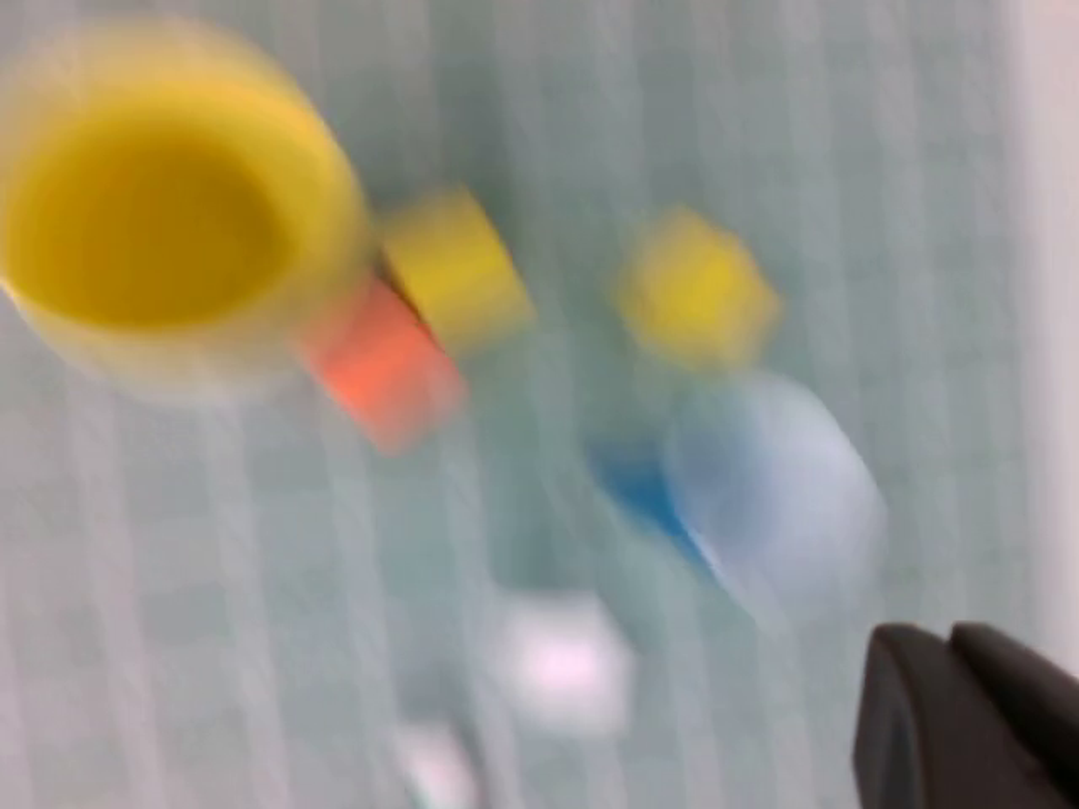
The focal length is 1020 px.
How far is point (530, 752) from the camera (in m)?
0.40
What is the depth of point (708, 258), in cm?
39.0
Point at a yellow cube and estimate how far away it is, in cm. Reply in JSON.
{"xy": [450, 265], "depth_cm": 35.7}
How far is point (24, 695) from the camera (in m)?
0.34
